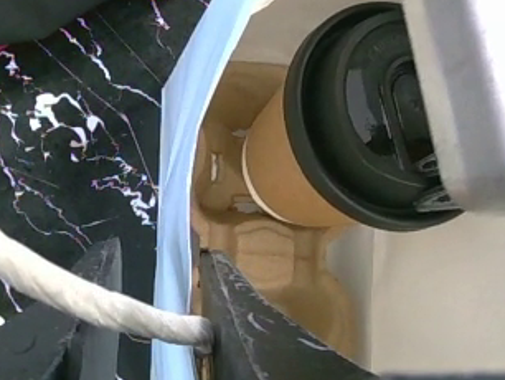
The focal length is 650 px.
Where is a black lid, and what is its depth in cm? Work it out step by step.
Location: (358, 131)
Edge pixels: (330, 18), (387, 229)
Apparent size = √((387 − 330)² + (229 − 18)²) = 219 px
Actual size ≈ 8.2 cm
Depth = focal length × actual size ÷ apparent size = 650 × 8.2 ÷ 219 = 24.3 cm
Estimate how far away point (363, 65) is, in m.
0.24
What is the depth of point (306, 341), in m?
0.09
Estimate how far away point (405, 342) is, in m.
0.32
